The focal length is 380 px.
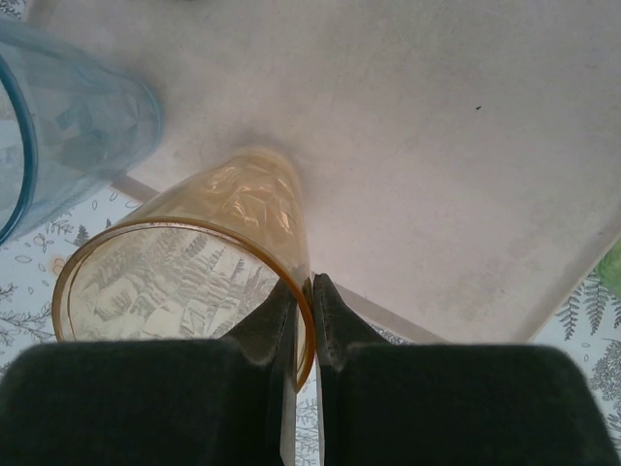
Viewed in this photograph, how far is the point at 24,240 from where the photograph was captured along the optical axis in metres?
0.26

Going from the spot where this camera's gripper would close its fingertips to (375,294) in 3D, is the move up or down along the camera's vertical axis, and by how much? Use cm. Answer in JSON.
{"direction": "down", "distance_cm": 2.6}

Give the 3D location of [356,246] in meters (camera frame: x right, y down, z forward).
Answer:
(0.030, 0.010, 0.262)

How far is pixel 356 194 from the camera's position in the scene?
25.2 cm

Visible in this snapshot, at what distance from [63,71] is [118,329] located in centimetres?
9.2

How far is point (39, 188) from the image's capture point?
0.11 meters

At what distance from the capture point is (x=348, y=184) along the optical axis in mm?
250

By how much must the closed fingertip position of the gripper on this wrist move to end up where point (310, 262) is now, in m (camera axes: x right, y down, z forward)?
(0.001, 0.002, 0.117)

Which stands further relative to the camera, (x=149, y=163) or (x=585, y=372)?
(x=585, y=372)

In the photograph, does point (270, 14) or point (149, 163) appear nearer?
point (270, 14)

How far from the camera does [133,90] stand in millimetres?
191

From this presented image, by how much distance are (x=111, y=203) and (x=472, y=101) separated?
0.794 feet

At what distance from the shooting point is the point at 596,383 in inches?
12.08

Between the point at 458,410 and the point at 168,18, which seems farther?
the point at 168,18

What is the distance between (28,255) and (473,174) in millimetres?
308

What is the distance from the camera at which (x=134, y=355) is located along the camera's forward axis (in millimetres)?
35

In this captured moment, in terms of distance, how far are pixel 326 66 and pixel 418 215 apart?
11.2cm

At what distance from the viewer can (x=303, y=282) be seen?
0.426ft

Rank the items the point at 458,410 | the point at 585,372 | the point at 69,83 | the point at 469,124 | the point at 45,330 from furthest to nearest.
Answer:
the point at 585,372 > the point at 45,330 > the point at 469,124 > the point at 69,83 > the point at 458,410

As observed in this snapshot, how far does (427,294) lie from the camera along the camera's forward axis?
0.903 feet

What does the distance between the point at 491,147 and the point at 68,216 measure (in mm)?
284

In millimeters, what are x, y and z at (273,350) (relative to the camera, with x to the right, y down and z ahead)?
(-8, 23, 73)

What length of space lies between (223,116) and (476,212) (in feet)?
0.58

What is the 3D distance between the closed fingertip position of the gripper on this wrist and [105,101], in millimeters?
108

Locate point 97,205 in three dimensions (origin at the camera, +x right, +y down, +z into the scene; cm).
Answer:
(-14.3, -1.7, 25.3)

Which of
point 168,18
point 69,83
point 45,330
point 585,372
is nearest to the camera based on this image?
point 69,83

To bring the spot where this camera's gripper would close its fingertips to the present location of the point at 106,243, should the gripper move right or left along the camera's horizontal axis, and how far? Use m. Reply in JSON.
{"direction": "left", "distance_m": 0.067}
